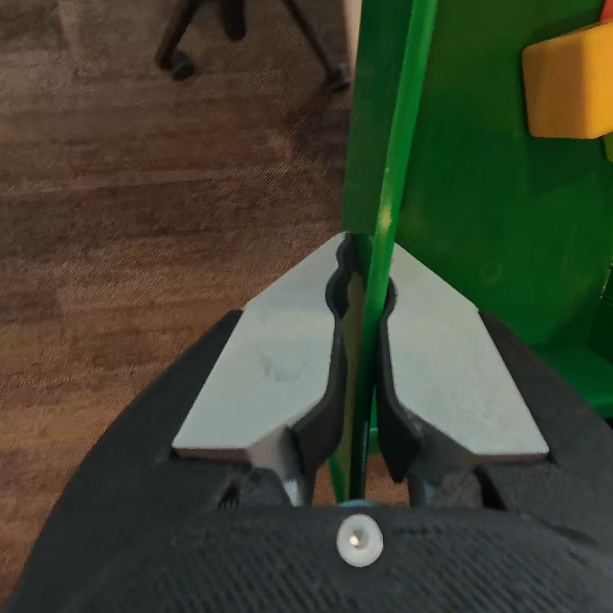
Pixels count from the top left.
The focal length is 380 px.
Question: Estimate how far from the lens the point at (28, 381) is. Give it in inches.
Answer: ~47.0 inches

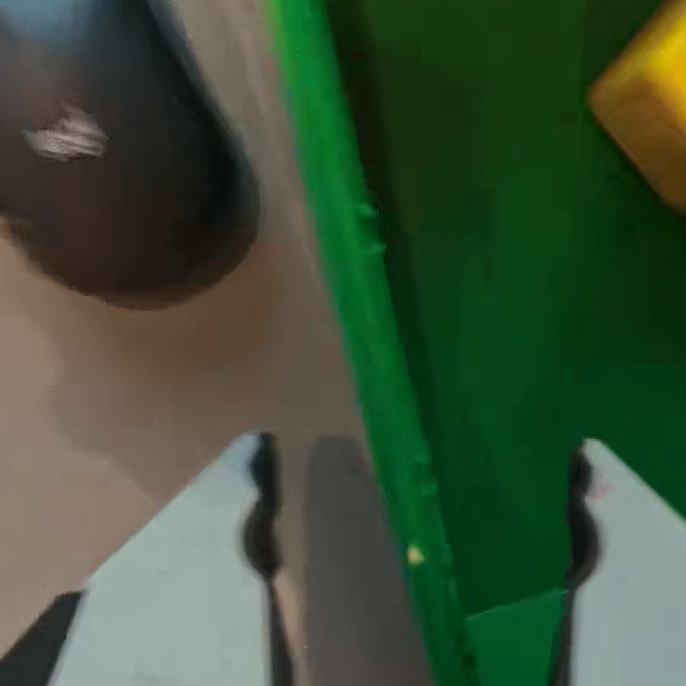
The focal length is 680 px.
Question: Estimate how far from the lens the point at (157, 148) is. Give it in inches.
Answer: ~6.6 inches

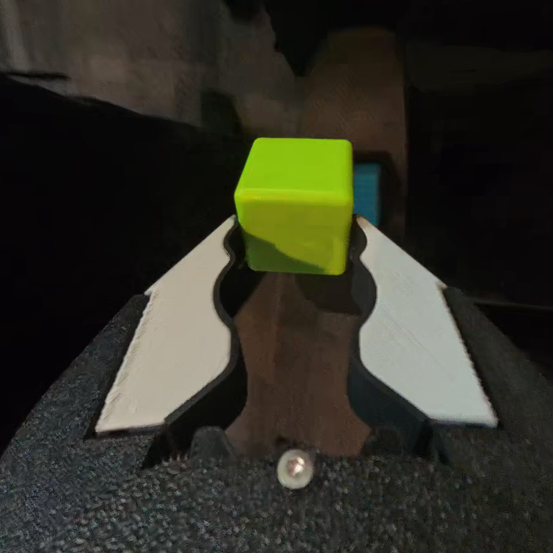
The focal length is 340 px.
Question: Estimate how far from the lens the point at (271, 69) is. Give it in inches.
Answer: ~34.5 inches

